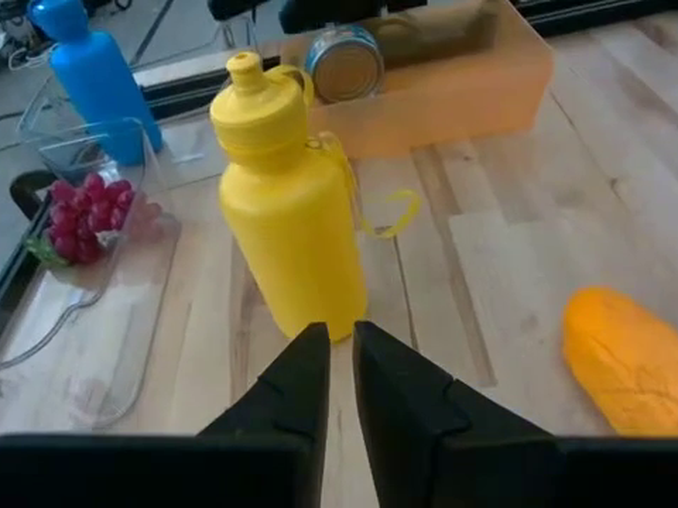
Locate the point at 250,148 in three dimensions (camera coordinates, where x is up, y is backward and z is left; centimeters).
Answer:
(4.9, -21.0, 4.1)

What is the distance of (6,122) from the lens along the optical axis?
290.7 cm

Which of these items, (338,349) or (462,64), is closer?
(338,349)

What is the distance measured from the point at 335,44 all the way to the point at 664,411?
1.368 ft

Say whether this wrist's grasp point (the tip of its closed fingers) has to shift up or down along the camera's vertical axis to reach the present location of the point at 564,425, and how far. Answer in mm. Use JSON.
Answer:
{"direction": "down", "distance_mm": 77}

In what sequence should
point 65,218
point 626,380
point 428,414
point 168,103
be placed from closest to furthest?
point 428,414 < point 626,380 < point 65,218 < point 168,103

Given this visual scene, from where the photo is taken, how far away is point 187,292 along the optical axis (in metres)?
0.384

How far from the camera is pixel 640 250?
34.1 cm

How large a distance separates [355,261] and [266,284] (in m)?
0.056

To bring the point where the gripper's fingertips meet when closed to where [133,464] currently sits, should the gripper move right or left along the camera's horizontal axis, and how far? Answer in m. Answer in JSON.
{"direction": "left", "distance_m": 0.016}

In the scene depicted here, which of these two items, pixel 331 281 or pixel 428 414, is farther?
pixel 331 281

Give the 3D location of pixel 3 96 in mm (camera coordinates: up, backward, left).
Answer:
(1195, -3233, 2541)

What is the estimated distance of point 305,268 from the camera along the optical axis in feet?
0.842

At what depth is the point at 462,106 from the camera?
1.437ft

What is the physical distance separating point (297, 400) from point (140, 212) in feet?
1.354

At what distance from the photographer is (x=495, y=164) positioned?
0.432 m

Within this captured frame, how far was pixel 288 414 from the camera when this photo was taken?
6.2 cm

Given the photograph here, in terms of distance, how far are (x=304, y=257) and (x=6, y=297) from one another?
33.3 cm

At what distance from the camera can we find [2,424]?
32.0 centimetres

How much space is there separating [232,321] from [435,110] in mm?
269

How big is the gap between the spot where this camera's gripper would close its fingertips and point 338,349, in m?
0.219

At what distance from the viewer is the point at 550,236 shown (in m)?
0.364

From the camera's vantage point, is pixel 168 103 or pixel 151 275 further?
pixel 168 103

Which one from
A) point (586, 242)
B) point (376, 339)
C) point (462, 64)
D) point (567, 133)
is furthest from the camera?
point (462, 64)

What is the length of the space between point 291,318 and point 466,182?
218 mm

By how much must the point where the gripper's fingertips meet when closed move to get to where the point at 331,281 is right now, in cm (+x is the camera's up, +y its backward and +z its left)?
(0.4, -16.2, 0.6)

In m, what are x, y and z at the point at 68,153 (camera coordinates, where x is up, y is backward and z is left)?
(0.101, -0.432, 0.269)
